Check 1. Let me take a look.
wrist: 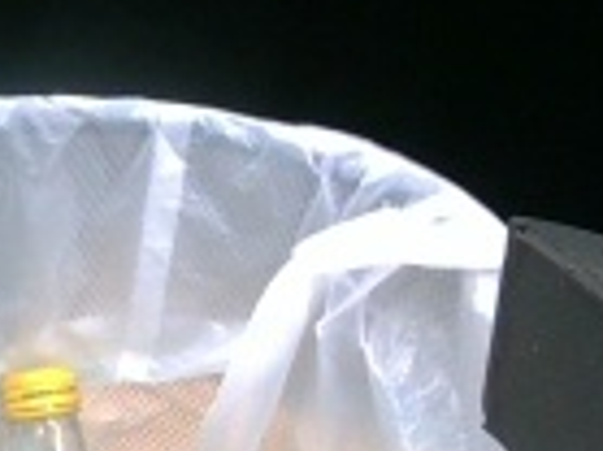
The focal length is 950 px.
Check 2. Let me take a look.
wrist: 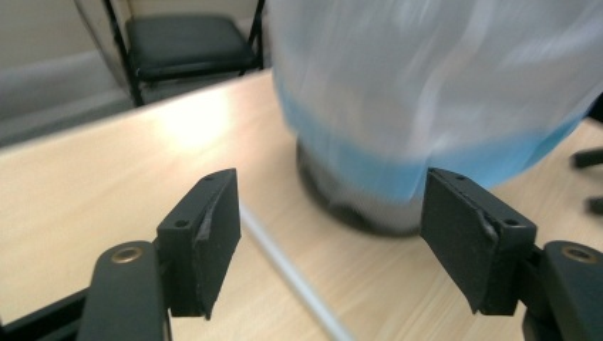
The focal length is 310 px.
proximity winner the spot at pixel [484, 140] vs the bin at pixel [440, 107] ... the bin at pixel [440, 107]
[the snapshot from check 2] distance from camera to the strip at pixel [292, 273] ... 265 mm
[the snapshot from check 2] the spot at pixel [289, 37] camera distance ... 175 mm
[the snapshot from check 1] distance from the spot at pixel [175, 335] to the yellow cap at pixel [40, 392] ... 53 mm
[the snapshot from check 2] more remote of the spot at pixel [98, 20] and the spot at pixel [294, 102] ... the spot at pixel [98, 20]
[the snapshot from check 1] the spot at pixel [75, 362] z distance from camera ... 341 mm
